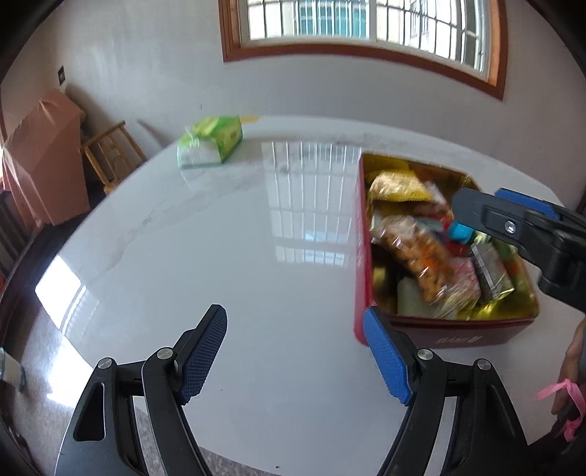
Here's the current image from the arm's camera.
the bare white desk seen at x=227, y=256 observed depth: 225 millimetres.
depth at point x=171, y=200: 306 millimetres.
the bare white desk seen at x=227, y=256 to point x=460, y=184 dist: 336 millimetres.
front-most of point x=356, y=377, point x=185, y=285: Point x=356, y=377.
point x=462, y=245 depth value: 201 millimetres.
